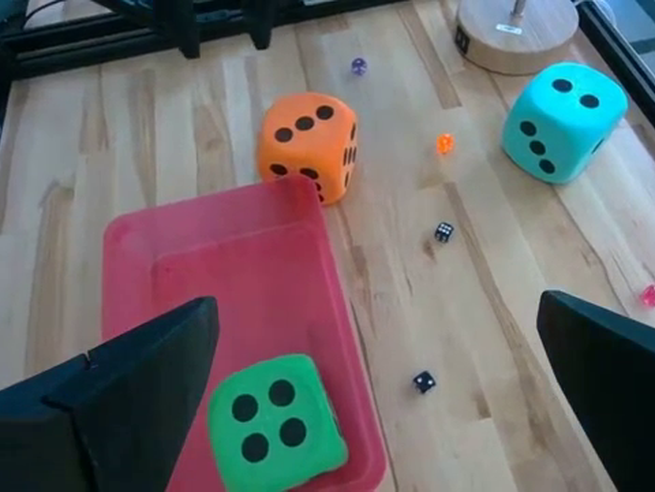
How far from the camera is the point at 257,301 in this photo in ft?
1.355

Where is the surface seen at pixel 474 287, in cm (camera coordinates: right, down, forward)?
(13.3, 3.8, 39.7)

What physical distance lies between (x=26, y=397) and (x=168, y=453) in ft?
0.099

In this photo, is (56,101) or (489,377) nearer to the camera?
(489,377)

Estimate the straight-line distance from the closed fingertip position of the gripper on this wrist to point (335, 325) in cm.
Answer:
29.2

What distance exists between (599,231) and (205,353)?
0.423 metres

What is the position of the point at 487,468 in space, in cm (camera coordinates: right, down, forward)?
(12.1, 16.8, 33.0)

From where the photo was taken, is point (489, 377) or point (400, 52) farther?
point (400, 52)

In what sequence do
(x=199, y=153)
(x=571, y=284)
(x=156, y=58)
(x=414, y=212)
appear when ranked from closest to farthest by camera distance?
(x=571, y=284) < (x=414, y=212) < (x=199, y=153) < (x=156, y=58)

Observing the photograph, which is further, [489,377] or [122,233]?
[122,233]

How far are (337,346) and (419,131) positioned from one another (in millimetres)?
253

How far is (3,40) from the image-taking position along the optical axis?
0.596 meters

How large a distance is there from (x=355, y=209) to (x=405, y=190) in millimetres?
56

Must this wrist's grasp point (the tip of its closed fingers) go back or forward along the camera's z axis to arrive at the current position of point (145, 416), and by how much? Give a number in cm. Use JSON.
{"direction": "back", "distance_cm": 3.3}

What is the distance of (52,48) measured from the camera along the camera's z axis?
1.972 feet

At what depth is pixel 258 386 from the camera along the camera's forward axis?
29.8 cm

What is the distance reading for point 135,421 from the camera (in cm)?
7.3

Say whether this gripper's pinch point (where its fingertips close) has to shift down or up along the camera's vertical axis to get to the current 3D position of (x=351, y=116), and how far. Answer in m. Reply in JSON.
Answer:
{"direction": "up", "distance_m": 0.137}

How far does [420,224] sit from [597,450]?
35.5cm

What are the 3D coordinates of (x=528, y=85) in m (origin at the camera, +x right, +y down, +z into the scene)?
(0.187, -0.149, 0.402)

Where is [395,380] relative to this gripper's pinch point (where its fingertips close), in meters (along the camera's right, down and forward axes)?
(0.041, 0.093, 0.259)

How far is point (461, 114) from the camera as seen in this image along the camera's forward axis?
493 mm

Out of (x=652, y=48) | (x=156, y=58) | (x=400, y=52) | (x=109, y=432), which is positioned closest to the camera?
(x=109, y=432)

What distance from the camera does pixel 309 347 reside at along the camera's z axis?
0.388 metres

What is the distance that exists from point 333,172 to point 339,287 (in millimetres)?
103

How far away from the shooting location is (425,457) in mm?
338

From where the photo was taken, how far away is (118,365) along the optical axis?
71 millimetres
